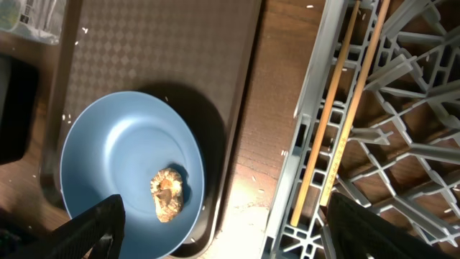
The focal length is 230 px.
Question: Please estimate how far the blue plate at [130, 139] lies ahead of the gripper tips along its pointing axis. Answer in mm.
Answer: 213

Question: How far is the blue plate displaced sideways from the gripper fingers (mm)? Count right as positive.
Answer: -135

